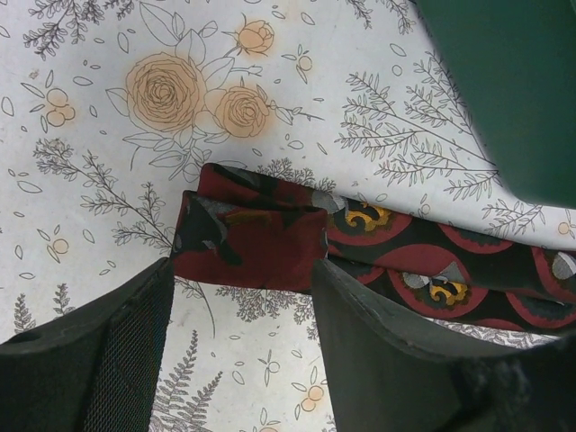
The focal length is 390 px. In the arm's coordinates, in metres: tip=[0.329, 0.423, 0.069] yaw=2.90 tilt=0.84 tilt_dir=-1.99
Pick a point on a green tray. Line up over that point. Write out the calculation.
Green tray: pixel (531, 54)
Where the gripper would land: (231, 257)
Error right in the image ≈ 0.134 m
Error up in the image ≈ 0.091 m
Image right, in the arm's axes = (cos(yaw), sin(yaw)) = (cos(2.90), sin(2.90)) = (-0.971, 0.239)
Image up, in the arm's axes = (-sin(yaw), cos(yaw)) = (-0.239, -0.971)
Move = error right · image right + error up · image up = 0.134 · (-0.971, 0.239) + 0.091 · (-0.239, -0.971) = (-0.152, -0.056) m
Goal = tip + move = (0.329, 0.423) + (-0.152, -0.056) = (0.177, 0.367) m
Length of the move = √((-0.152)² + (-0.056)²) = 0.162 m
Already lined up (within 0.02 m)? 0.162 ≥ 0.02, so no
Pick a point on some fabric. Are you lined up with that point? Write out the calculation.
Fabric: pixel (472, 278)
Where the gripper would land: (231, 257)
Error right in the image ≈ 0.148 m
Error up in the image ≈ -0.021 m
Image right, in the arm's axes = (cos(yaw), sin(yaw)) = (cos(2.90), sin(2.90)) = (-0.971, 0.239)
Image up, in the arm's axes = (-sin(yaw), cos(yaw)) = (-0.239, -0.971)
Move = error right · image right + error up · image up = 0.148 · (-0.971, 0.239) + (-0.021) · (-0.239, -0.971) = (-0.139, 0.056) m
Goal = tip + move = (0.329, 0.423) + (-0.139, 0.056) = (0.190, 0.479) m
Length of the move = √((-0.139)² + 0.056²) = 0.150 m
Lined up (within 0.02 m)? 0.150 ≥ 0.02, so no
